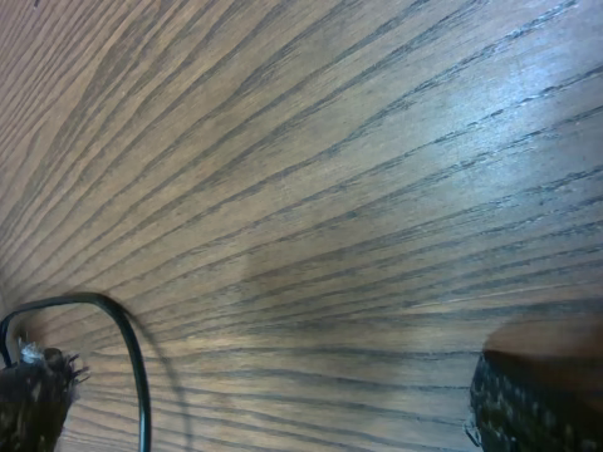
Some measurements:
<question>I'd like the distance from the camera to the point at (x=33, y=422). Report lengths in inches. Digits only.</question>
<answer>3.0</answer>
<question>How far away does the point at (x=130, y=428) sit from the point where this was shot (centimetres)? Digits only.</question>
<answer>20.7</answer>
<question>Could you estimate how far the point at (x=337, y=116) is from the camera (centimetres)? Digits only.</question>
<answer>10.7</answer>
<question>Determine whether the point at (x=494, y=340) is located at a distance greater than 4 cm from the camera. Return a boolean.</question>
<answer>True</answer>
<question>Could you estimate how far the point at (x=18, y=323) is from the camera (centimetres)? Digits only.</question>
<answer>27.1</answer>
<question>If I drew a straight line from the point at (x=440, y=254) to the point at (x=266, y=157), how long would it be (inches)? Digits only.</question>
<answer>2.2</answer>
